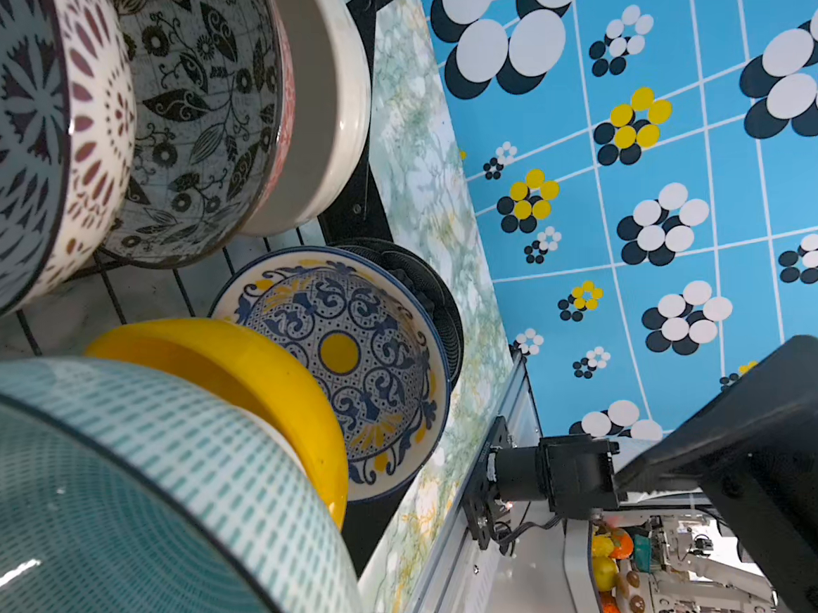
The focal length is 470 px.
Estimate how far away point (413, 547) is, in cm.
42.9
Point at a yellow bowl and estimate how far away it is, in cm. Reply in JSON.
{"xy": [214, 353], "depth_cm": 14.6}
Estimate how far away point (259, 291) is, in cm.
23.3
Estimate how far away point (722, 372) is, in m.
0.710
